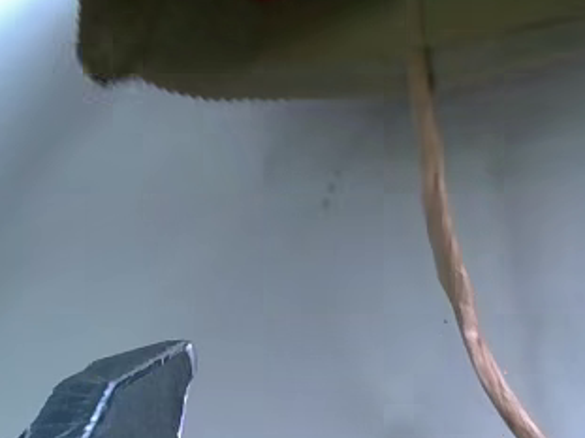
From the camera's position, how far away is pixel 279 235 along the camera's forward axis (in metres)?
0.169

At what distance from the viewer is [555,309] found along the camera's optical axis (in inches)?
5.42

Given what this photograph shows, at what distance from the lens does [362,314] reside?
149mm

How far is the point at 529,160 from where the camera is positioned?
15.7 centimetres

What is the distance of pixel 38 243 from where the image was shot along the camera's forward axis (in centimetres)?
19.5

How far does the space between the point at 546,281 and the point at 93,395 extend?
96 millimetres

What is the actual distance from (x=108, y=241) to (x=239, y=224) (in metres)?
0.035

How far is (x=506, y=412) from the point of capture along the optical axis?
12.8 cm

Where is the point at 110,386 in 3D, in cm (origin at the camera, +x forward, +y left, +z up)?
(7.8, 1.9, -1.7)

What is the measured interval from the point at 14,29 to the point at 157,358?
0.640ft

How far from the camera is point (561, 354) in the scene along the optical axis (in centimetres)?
13.2

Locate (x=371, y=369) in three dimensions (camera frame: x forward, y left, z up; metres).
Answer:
(0.141, -0.015, -0.029)

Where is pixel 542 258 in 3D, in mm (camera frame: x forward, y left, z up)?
(145, -50, -8)

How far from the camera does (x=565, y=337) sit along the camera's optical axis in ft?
0.438

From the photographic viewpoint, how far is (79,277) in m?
0.184
